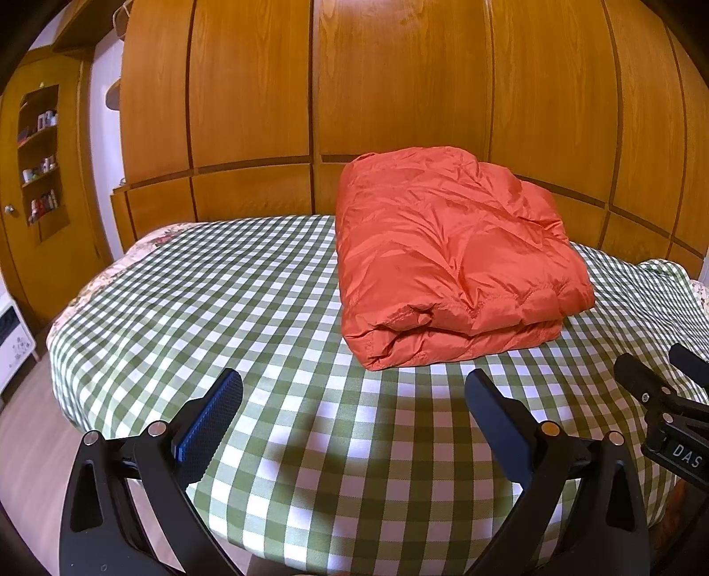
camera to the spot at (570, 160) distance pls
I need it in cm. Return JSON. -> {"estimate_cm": 35.3}
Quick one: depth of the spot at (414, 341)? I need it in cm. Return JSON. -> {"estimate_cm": 16.3}
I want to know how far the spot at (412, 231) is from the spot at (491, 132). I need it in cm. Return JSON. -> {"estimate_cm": 35.9}
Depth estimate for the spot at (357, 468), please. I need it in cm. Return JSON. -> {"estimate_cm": 13.6}
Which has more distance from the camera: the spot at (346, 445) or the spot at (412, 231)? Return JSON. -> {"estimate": "spot at (412, 231)"}
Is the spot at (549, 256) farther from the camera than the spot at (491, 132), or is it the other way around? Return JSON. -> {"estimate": "spot at (491, 132)"}
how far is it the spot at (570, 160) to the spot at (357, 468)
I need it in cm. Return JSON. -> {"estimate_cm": 59.3}
